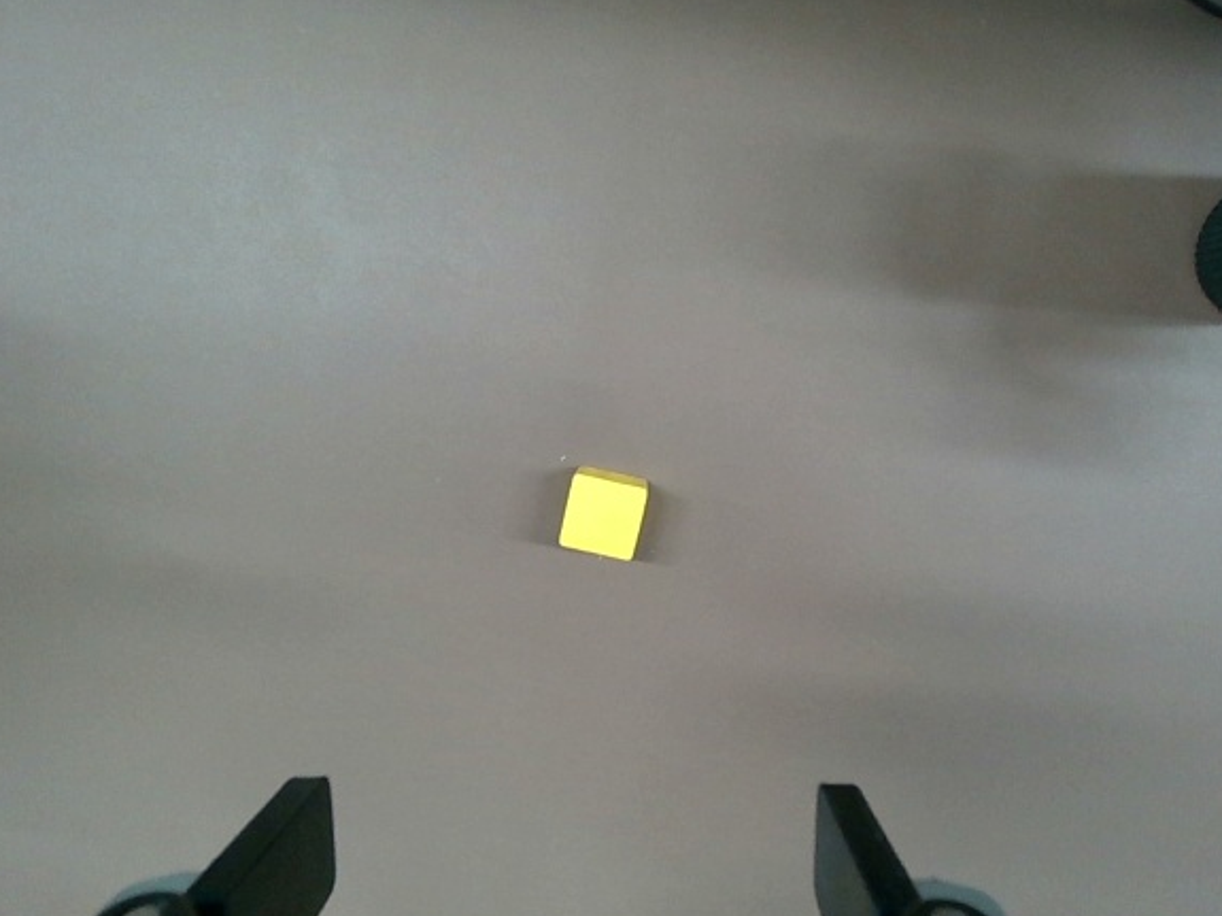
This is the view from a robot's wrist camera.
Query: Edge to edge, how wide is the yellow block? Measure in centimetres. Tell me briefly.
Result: The width across the yellow block works out to 4.8 centimetres.
